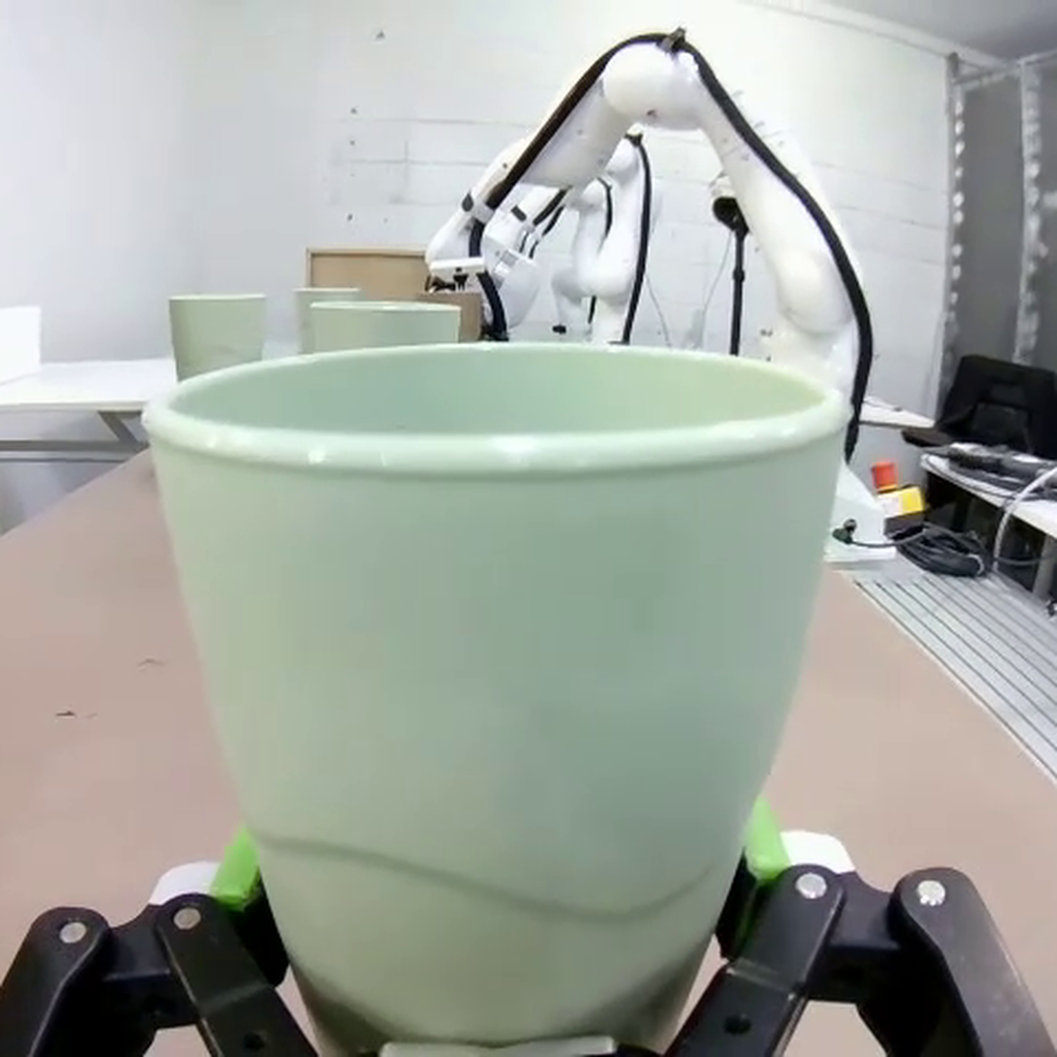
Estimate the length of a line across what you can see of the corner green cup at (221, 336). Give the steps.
Physical span: about 8.2 cm
Edge pixels: (172, 336), (265, 336)
Span in pixels = 265 - 172 = 93 px
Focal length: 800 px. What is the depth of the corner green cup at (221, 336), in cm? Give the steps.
Depth = focal length * physical span / span in pixels = 800 * 8.2 / 93 = 70.5 cm
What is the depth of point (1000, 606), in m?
0.816
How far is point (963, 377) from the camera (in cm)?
262.4
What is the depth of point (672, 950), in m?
0.086
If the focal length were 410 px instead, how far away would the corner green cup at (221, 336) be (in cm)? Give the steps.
Depth = focal length * physical span / span in pixels = 410 * 8.2 / 93 = 36.2 cm
